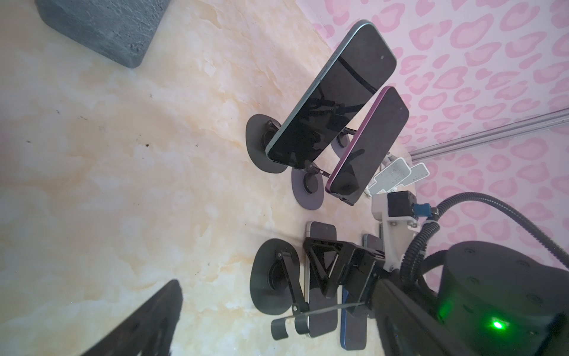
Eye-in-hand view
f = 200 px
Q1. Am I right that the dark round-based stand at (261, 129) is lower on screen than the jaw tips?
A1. no

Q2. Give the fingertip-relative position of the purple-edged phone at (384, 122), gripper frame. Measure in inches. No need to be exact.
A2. right by 6, up by 1, forward by 8

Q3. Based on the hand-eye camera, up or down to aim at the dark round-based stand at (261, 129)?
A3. up

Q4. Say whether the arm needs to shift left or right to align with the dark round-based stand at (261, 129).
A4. left

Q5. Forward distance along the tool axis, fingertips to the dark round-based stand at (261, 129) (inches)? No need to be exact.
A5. 9

